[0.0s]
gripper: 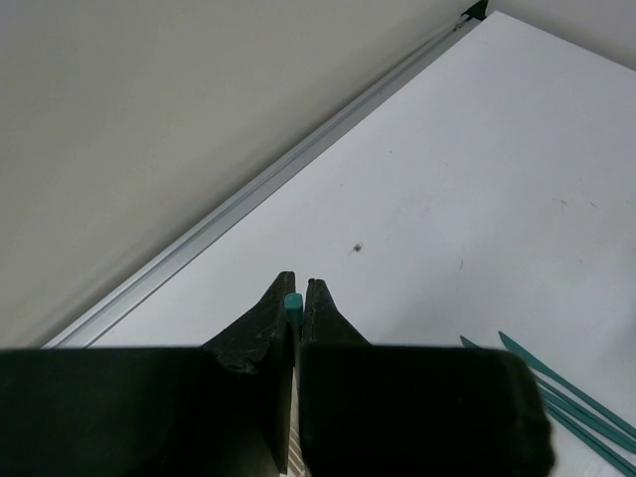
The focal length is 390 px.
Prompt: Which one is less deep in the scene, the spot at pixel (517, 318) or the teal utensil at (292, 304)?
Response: teal utensil at (292, 304)

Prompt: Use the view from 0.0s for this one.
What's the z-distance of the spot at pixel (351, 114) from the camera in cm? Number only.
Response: 62.5

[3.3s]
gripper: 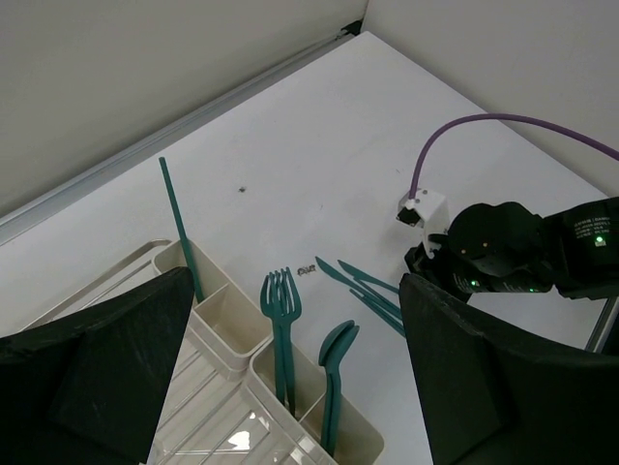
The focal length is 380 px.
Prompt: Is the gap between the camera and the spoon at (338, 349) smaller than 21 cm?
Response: No.

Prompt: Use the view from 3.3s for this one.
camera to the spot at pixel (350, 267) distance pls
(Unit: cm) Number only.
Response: 57.4

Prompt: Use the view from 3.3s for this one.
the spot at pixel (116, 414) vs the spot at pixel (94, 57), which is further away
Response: spot at pixel (94, 57)

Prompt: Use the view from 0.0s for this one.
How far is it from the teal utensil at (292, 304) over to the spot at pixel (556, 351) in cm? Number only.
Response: 42.7

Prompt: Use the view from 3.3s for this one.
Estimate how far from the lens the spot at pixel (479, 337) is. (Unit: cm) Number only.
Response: 8.2

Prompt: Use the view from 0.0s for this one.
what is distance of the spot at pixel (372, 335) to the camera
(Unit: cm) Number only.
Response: 45.3

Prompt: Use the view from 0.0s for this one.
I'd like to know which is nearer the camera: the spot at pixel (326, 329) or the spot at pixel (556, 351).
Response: spot at pixel (326, 329)

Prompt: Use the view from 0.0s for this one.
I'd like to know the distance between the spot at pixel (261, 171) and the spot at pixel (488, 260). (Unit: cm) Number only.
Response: 34.4

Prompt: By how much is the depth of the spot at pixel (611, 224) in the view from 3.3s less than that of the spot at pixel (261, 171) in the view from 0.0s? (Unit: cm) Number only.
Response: 26.8

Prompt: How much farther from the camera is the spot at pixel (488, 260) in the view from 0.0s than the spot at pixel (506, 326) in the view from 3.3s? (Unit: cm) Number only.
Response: 39.4

